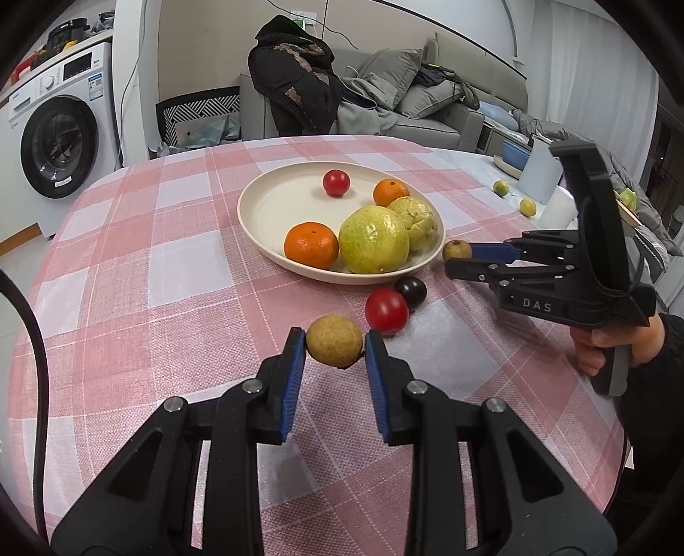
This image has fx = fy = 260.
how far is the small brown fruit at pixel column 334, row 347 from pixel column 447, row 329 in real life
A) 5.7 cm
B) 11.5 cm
B) 11.5 cm
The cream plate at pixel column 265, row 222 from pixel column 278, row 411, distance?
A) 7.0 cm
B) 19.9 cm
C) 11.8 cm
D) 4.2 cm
B) 19.9 cm
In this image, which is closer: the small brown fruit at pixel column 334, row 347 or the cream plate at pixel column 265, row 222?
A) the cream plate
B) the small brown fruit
B) the small brown fruit
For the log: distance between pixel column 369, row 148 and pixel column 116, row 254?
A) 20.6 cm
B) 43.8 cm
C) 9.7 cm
B) 43.8 cm
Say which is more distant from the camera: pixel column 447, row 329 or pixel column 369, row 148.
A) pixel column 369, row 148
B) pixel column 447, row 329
A) pixel column 369, row 148
